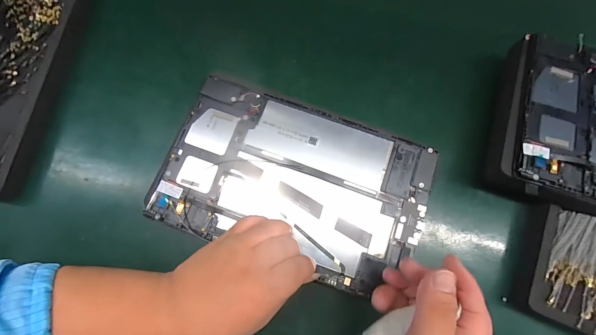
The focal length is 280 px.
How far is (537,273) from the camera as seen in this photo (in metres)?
0.261

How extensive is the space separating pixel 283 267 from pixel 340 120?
151mm

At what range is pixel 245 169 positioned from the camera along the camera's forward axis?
10.49 inches

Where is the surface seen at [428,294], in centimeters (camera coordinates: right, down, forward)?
(7.9, 7.8, 17.4)

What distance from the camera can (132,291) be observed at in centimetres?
19.1

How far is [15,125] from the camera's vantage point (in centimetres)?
27.5

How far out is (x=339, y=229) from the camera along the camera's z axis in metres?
0.256

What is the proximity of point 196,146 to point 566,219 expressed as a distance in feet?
1.163

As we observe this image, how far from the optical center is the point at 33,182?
0.894 feet

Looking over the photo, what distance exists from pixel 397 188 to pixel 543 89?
6.51 inches

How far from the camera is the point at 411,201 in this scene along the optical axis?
0.263 metres

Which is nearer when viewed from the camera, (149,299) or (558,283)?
(149,299)

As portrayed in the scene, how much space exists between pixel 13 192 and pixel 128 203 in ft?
0.347

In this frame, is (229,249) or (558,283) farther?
(558,283)

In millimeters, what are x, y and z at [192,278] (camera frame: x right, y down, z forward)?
(-76, 79, 199)

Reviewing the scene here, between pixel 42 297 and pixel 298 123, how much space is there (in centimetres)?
23.0

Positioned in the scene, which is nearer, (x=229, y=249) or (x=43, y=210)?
(x=229, y=249)

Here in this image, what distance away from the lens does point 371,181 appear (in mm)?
270

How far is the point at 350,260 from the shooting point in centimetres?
25.2

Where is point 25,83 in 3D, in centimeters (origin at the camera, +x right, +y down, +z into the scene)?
(-28.7, -8.9, 28.9)

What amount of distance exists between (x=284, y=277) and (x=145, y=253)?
15.7 centimetres
